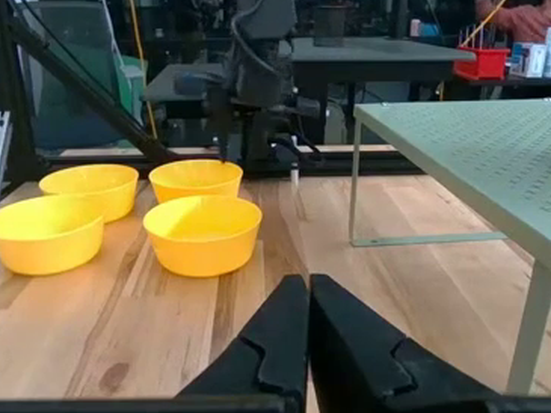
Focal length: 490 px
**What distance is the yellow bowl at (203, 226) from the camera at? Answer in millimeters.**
The depth is 544 mm.

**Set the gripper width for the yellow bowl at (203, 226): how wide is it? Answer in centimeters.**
It measures about 10.1 cm.

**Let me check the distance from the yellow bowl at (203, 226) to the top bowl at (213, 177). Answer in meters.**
roughly 0.120 m

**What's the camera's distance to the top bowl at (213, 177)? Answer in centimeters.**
Roughly 64.7 cm.

